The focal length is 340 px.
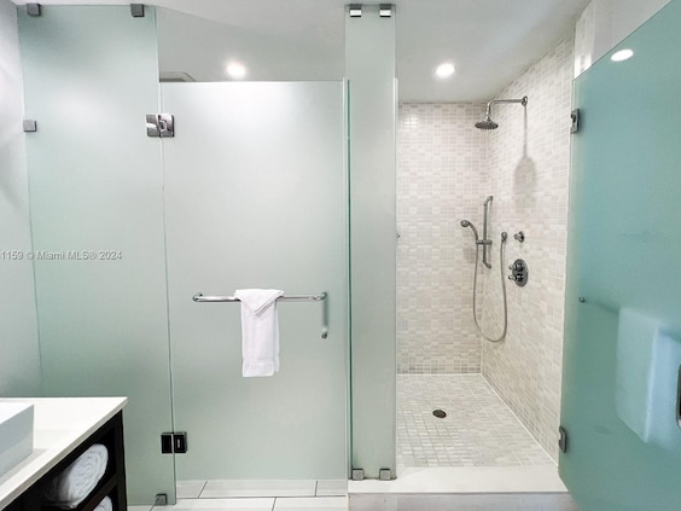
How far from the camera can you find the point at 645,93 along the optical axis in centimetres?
112

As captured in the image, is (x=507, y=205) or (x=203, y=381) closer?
(x=203, y=381)

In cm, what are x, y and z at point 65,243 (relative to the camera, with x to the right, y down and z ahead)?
(-134, -6, 173)

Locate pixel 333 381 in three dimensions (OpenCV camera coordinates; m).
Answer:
(-0.03, 0.66, 1.78)

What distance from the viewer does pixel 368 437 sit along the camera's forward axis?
166 centimetres

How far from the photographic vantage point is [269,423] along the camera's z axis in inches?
71.5

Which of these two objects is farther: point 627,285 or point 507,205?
point 507,205

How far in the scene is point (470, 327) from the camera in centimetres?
291

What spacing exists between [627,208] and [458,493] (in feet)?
4.70

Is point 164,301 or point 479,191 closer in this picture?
point 164,301

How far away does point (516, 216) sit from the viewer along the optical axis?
2.32 metres

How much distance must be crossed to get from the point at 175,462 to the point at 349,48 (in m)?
2.24

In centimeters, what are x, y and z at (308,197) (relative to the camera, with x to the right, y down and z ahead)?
(-16, -29, 171)

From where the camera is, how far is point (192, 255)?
1744 mm

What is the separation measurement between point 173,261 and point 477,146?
2416 millimetres

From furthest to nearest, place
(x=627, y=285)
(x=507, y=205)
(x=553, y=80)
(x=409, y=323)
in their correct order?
(x=409, y=323)
(x=507, y=205)
(x=553, y=80)
(x=627, y=285)

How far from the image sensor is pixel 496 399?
256 cm

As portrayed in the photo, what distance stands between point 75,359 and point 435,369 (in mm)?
2510

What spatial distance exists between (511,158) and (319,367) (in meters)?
1.93

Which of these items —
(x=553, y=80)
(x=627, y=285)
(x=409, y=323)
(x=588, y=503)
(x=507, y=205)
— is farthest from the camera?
(x=409, y=323)

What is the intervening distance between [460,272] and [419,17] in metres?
1.91

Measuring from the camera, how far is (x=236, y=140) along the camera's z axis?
1699 mm

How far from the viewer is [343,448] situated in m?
1.82
